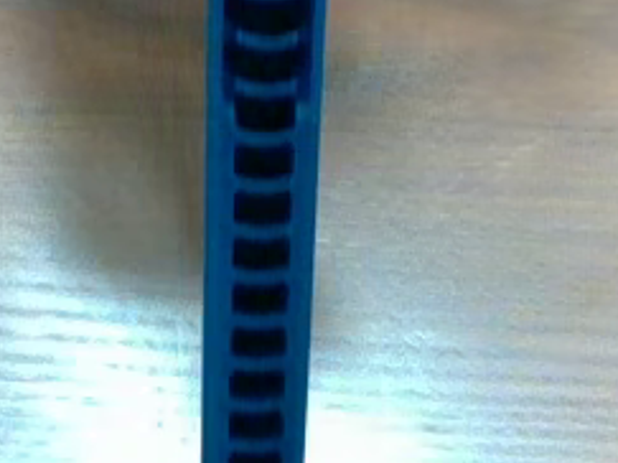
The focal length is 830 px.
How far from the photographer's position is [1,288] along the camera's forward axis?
13.8 centimetres

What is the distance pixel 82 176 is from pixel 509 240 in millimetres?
73

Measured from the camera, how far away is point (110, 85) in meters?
0.132

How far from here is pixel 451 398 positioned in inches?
5.91

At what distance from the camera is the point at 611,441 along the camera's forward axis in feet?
0.508

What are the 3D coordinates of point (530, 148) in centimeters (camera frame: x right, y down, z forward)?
(3.6, -1.3, 14.1)

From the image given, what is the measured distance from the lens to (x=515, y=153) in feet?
0.462

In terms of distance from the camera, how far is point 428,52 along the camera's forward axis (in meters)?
0.136

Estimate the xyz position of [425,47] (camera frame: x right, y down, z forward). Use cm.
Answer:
(1.8, -2.9, 13.6)

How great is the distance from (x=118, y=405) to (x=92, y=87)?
0.184 ft

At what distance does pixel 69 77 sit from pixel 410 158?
0.057 meters

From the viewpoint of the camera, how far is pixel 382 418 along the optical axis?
0.150 meters

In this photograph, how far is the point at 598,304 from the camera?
0.148 m

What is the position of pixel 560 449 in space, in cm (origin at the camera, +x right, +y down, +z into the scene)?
(4.6, 4.0, 15.5)

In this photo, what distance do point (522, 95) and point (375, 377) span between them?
0.054 m

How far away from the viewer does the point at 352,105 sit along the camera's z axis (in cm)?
13.7

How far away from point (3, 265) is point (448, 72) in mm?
81
